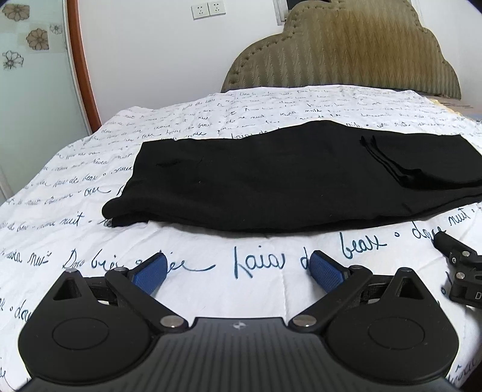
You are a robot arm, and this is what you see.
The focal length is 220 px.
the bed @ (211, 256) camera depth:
0.157 m.
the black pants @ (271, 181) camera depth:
0.210 m.
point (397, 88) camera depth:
1.130 m.
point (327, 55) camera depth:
1.018 m.
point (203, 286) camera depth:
0.136 m.
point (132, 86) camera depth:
1.043 m.
